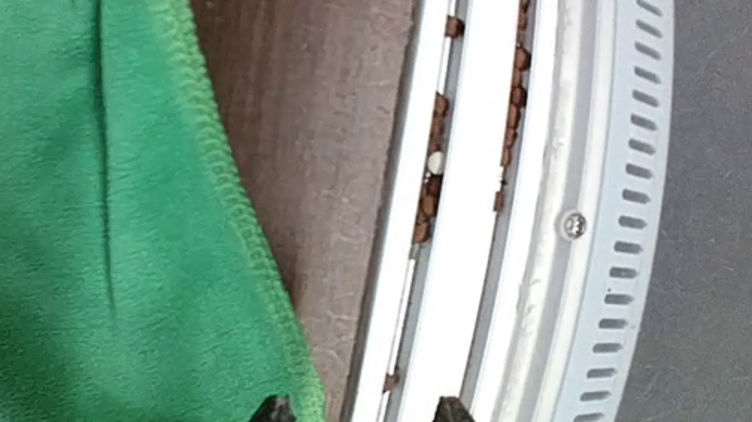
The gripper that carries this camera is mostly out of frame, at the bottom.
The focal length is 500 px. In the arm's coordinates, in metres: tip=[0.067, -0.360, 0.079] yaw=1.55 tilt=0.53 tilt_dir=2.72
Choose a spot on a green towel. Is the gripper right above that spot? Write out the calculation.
Green towel: pixel (102, 303)
Going straight down, the gripper lands at: (314, 330)
Gap right in the picture ≈ -0.067 m
Gap up in the picture ≈ 0.012 m
Picture right, in the arm's axes = (cos(yaw), sin(yaw)) = (cos(1.55), sin(1.55)) = (0.021, 1.000)
Picture up, in the arm's axes = (-sin(yaw), cos(yaw)) = (-1.000, 0.021)
Move = gap right × picture right + gap up × picture up = -0.067 × (0.021, 1.000) + 0.012 × (-1.000, 0.021) = (-0.013, -0.067) m
Target = tip + move = (0.067, -0.360) + (-0.013, -0.067) = (0.054, -0.427) m
Distance to move = √((-0.013)² + (-0.067)²) = 0.068 m
Lined up (within 0.02 m)? 0.068 ≥ 0.02, so no
